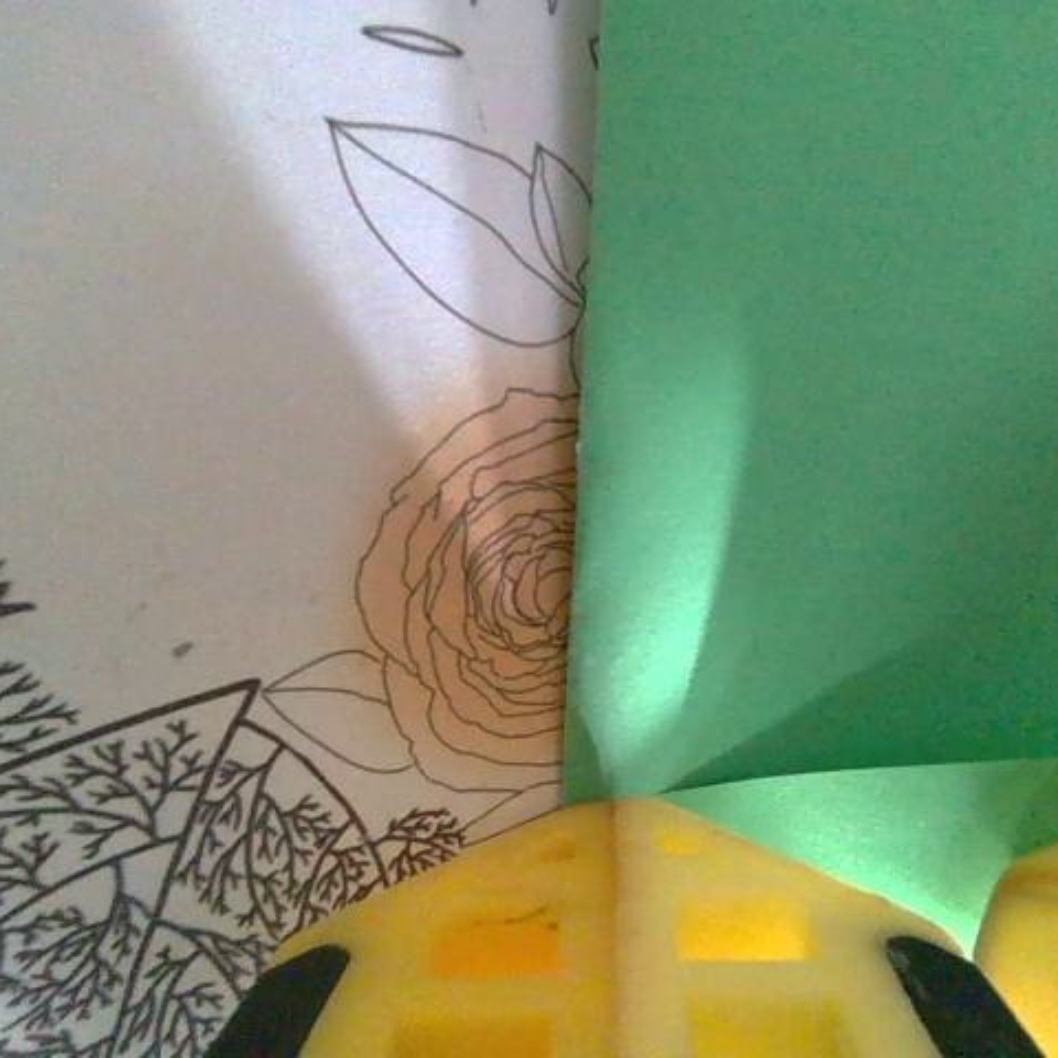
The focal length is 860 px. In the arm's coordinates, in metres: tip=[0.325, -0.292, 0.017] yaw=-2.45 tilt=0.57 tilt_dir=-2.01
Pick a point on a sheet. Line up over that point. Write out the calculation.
Sheet: at (880, 397)
Spot straight below the gripper: (615, 843)
Error right in the picture ~ 0.034 m
Error up in the picture ~ 0.047 m
Picture right, in the arm's axes = (cos(yaw), sin(yaw)) = (cos(-2.45), sin(-2.45)) = (-0.770, -0.638)
Picture up, in the arm's axes = (-sin(yaw), cos(yaw)) = (0.638, -0.770)
Move = error right * picture right + error up * picture up = 0.034 * (-0.770, -0.638) + 0.047 * (0.638, -0.770) = (0.004, -0.058) m
Goal = tip + move = (0.325, -0.292) + (0.004, -0.058) = (0.329, -0.350) m
Length of the move = sqrt(0.004**2 + (-0.058)**2) = 0.058 m
Already lined up (within 0.02 m)? 0.058 >= 0.02, so no
